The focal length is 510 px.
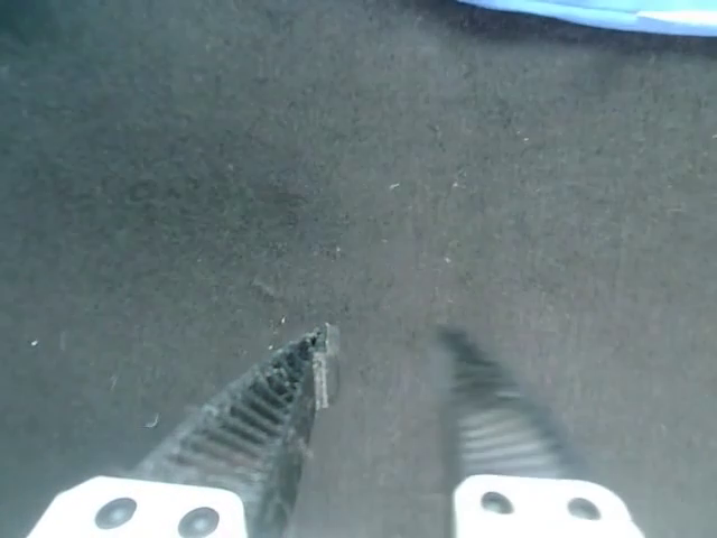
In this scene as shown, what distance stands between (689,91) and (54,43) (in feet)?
0.686

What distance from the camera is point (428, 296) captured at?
18.1 centimetres

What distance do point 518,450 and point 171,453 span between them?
0.193 ft

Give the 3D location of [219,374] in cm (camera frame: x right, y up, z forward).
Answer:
(-4.7, -4.0, 17.8)

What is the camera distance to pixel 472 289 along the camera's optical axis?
182 millimetres

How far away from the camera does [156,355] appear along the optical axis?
17.5 cm

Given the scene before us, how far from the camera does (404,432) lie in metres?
0.188

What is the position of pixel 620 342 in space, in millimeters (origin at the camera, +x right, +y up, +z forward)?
(99, -30, 190)

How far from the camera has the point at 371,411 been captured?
0.186m

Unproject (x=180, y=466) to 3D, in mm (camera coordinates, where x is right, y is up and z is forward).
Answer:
(-28, -33, 83)

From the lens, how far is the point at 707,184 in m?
0.182

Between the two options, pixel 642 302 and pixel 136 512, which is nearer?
pixel 136 512

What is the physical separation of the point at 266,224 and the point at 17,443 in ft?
0.377

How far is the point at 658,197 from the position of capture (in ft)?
0.597

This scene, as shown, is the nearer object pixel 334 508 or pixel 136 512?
pixel 136 512

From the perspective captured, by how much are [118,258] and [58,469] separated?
0.079m

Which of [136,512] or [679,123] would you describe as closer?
[136,512]

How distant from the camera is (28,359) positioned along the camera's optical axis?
17.2 centimetres

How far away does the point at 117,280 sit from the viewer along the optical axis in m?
0.170

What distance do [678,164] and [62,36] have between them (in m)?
0.208

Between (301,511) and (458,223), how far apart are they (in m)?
0.120
